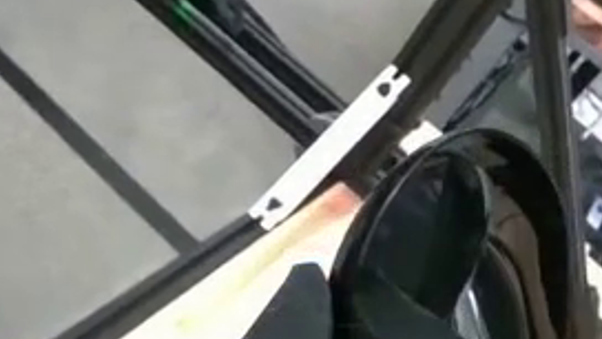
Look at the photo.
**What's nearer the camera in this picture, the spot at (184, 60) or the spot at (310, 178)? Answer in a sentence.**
The spot at (310, 178) is in front.

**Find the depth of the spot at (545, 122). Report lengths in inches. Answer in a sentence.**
It's about 20 inches away.

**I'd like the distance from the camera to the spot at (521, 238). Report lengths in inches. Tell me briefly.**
Roughly 6 inches from the viewpoint.

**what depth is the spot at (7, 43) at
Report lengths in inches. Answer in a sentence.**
It's 71 inches away.

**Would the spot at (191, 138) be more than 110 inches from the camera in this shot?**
No

